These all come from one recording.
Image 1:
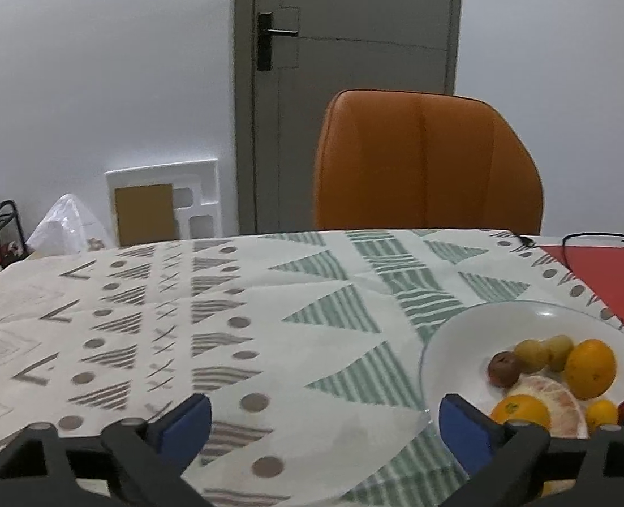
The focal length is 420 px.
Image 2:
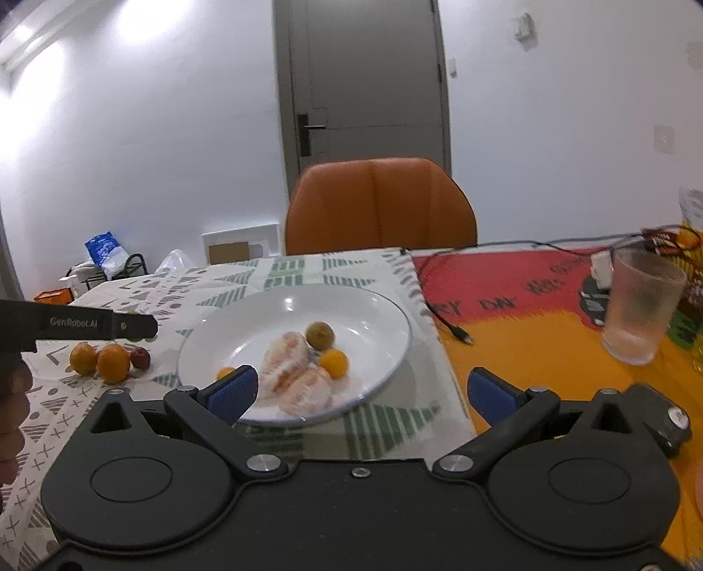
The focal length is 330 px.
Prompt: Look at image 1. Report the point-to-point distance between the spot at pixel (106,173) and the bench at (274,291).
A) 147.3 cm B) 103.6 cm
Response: A

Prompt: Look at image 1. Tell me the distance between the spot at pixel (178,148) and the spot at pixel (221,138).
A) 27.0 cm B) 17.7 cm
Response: B

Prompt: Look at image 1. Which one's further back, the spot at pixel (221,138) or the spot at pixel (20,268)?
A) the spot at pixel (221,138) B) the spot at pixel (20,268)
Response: A

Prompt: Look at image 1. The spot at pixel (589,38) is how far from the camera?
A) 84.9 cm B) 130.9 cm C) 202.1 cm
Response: A

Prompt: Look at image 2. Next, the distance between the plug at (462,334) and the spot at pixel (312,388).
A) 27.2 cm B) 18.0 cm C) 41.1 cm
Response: B

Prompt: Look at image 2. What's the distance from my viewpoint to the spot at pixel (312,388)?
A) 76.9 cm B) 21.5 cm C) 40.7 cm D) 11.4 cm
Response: B

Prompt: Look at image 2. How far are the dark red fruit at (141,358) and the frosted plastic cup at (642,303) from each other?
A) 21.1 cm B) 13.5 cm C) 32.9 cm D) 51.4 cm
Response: D

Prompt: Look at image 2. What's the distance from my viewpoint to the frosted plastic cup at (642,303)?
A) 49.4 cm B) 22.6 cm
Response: B

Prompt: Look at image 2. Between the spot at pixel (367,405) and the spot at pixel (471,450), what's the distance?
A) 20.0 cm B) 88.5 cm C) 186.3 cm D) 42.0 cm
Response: A

